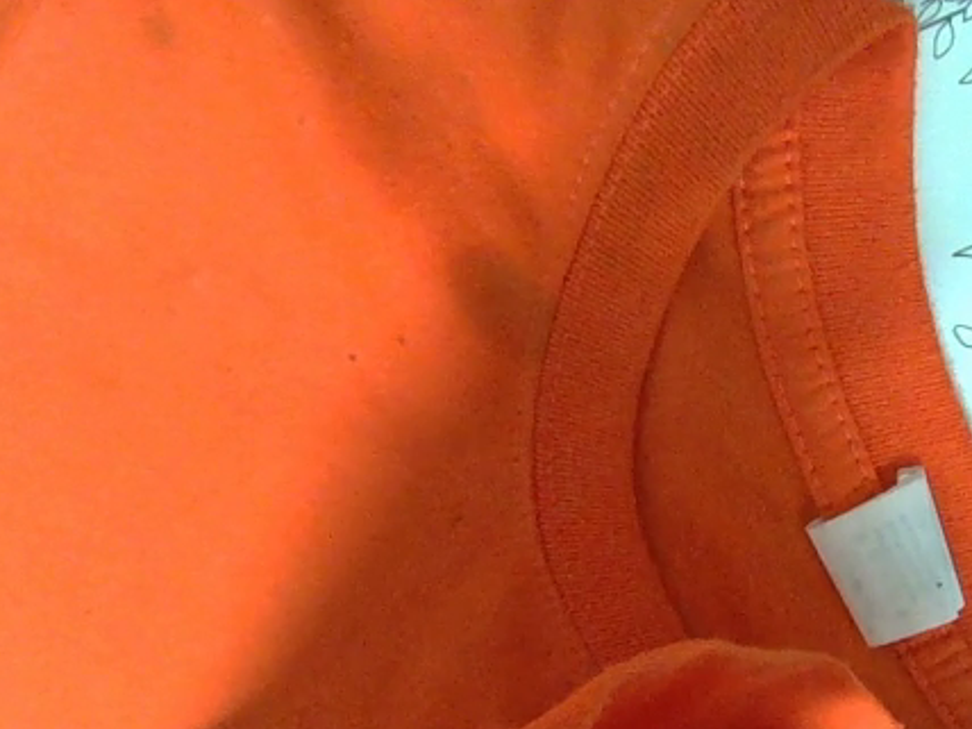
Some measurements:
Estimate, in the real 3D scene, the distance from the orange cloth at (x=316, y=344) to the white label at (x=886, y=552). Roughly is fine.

approx 5 inches

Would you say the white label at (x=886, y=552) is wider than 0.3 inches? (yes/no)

yes

